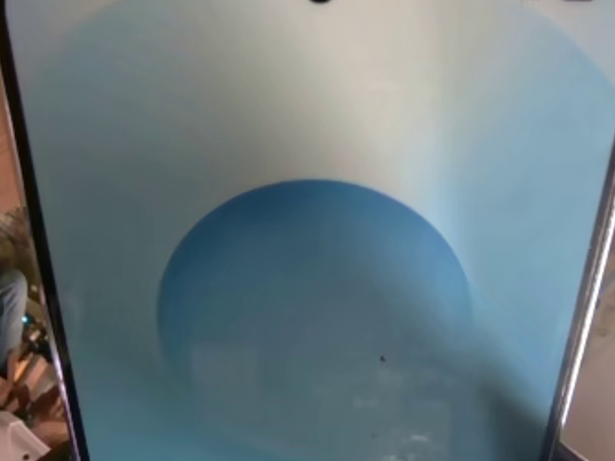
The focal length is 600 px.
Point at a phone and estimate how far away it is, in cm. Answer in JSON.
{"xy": [323, 110], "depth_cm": 6.6}
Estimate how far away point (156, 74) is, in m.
0.065
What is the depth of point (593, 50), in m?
0.063
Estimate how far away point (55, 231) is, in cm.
7.4
